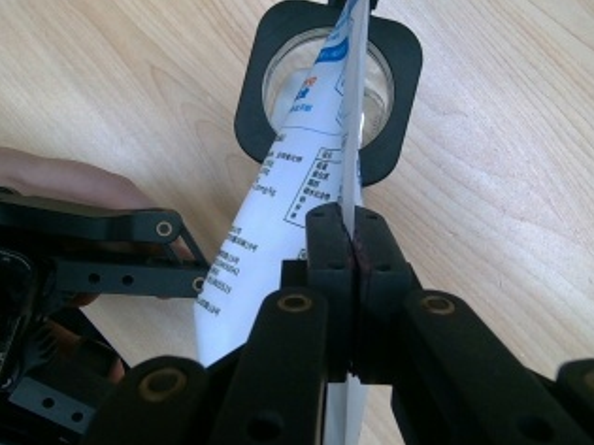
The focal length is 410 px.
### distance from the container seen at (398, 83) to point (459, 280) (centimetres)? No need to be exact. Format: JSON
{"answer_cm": 14}

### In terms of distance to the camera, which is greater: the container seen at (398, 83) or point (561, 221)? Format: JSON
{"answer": "point (561, 221)"}

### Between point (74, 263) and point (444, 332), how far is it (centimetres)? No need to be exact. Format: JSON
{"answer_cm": 11}

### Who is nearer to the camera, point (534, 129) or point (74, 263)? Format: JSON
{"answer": "point (74, 263)"}

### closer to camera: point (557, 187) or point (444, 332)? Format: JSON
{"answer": "point (444, 332)"}

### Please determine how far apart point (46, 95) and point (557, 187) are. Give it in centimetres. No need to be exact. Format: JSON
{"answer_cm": 33}

